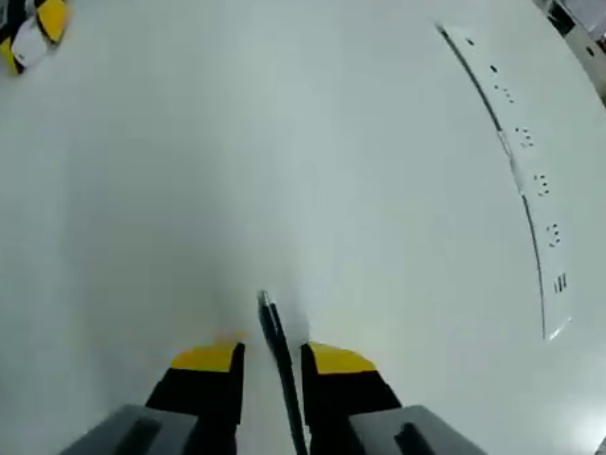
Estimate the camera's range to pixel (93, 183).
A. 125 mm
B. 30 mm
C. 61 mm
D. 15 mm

A

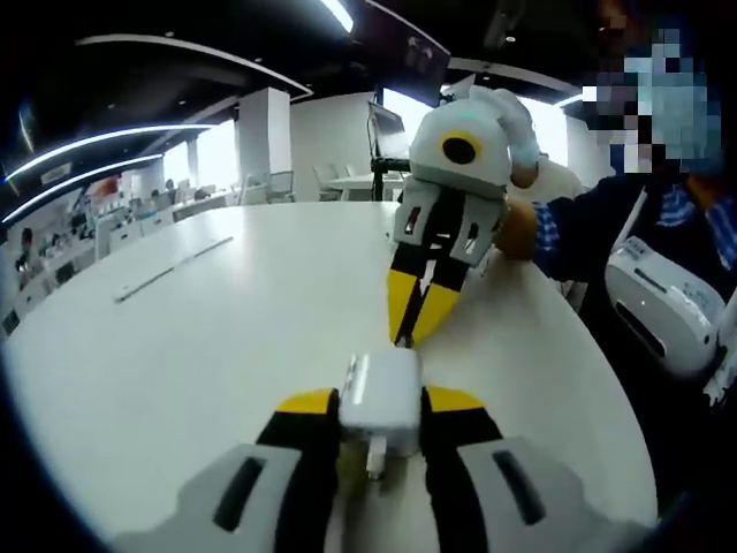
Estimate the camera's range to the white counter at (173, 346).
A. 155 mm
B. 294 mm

A

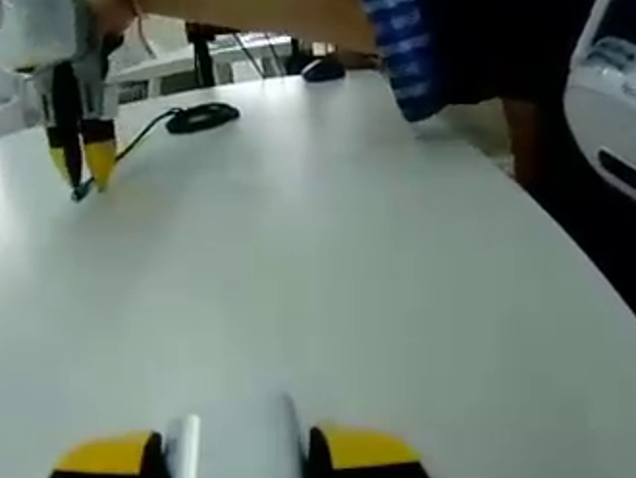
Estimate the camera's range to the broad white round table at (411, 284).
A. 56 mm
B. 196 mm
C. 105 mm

B

